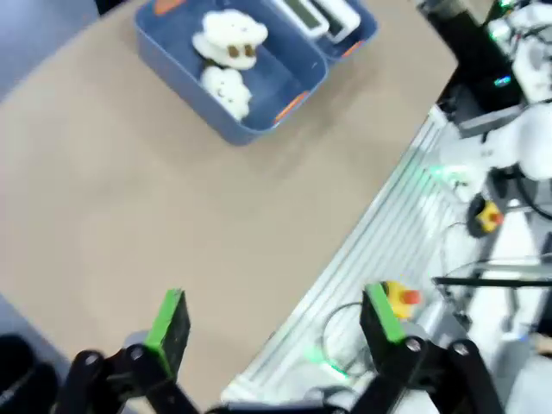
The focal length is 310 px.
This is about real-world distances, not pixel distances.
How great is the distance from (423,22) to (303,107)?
0.58 metres

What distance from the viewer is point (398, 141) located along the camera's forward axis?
0.64 m

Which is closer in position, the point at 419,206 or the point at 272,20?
the point at 272,20

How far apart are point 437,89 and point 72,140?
0.85 m

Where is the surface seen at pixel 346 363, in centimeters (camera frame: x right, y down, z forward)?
(17.1, 36.9, 68.6)

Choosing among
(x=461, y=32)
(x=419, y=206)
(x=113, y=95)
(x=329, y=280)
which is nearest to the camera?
(x=113, y=95)

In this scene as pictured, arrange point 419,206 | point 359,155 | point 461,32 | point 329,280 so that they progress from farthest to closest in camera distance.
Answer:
point 461,32, point 419,206, point 329,280, point 359,155

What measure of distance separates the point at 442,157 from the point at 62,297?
1000 mm

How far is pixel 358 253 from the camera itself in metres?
0.75

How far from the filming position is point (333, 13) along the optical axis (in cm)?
50.1

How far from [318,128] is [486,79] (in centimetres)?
243.0

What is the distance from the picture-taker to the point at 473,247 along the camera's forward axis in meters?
0.95

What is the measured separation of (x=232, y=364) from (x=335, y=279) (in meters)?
0.34

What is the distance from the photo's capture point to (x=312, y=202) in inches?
21.41

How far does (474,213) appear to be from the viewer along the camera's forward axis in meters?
0.92

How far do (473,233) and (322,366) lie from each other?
0.70 m

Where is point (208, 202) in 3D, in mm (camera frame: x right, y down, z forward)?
(-104, -15, 476)

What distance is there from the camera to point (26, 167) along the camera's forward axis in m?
0.37

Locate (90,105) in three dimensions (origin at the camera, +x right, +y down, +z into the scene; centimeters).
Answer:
(-29.0, -16.6, 41.0)

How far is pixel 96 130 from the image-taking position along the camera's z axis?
41.4cm

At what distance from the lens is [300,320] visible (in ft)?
2.24

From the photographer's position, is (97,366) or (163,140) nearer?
(97,366)
